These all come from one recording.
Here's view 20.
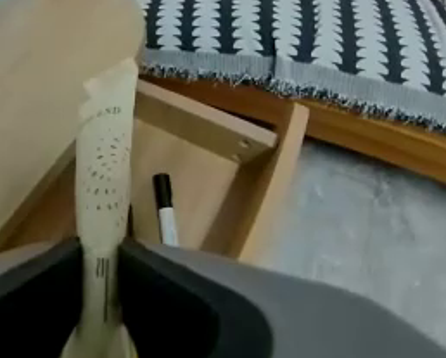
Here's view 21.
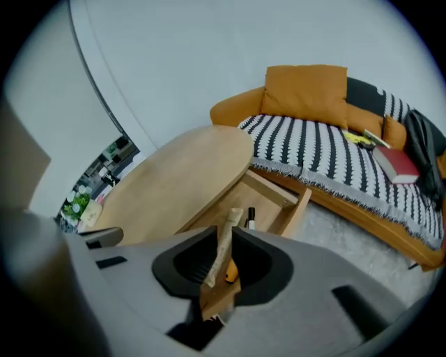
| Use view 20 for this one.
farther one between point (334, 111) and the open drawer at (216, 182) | point (334, 111) |
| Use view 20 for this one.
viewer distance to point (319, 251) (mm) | 638 |
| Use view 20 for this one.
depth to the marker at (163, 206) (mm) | 274 |
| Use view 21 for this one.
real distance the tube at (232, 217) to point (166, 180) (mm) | 237 |
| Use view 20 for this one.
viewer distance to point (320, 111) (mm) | 450 |
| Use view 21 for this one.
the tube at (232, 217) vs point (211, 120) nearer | tube at (232, 217) |
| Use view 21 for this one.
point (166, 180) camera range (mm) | 311 |
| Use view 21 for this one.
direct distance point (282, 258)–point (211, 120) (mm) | 582 |
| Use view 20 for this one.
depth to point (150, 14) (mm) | 387 |
